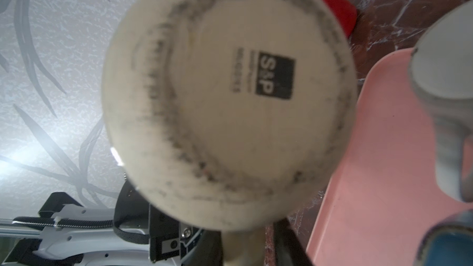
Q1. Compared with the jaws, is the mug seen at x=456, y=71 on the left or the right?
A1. Right

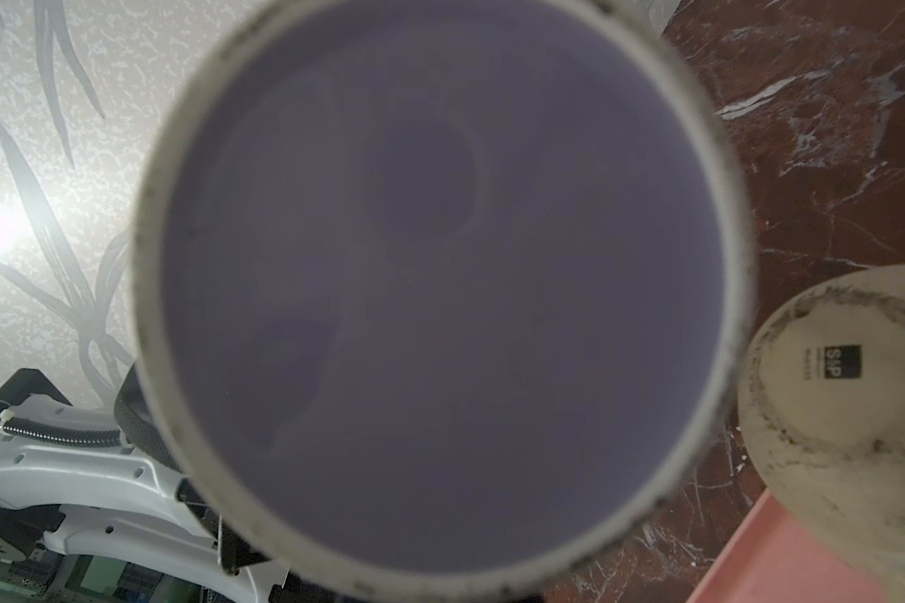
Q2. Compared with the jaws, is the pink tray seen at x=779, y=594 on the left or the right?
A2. Right

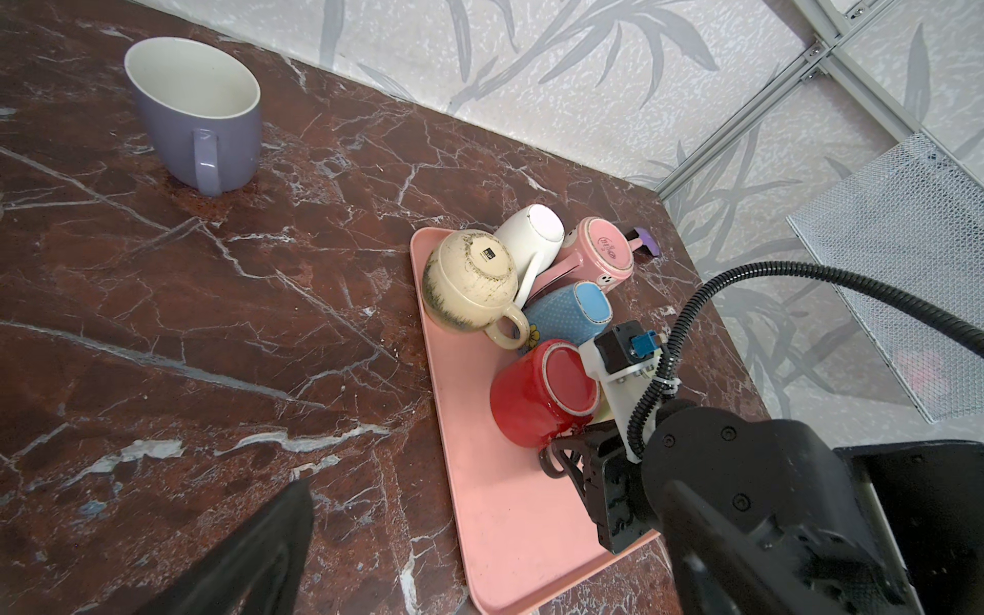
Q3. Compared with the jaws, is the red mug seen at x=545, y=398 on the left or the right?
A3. Right

